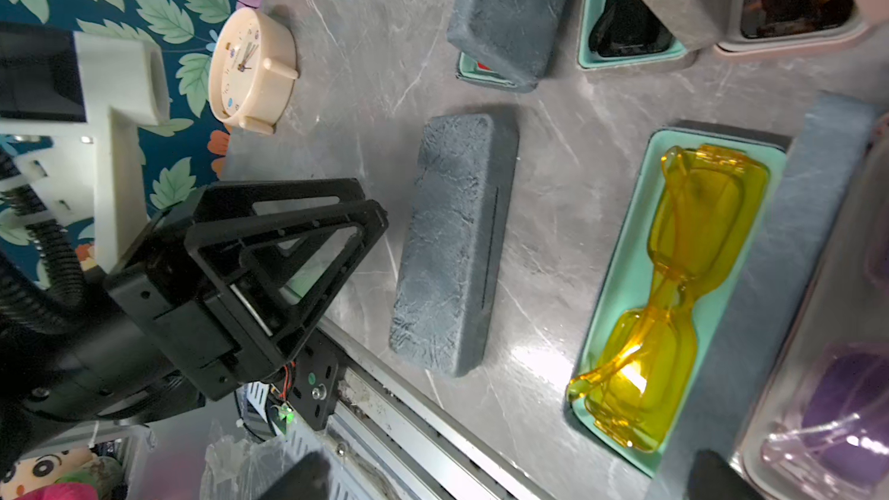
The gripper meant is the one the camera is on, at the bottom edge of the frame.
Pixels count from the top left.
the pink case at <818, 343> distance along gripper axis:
0.079 metres
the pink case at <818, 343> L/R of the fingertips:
right
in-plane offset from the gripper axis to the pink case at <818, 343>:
0.143 metres right, 0.026 metres down
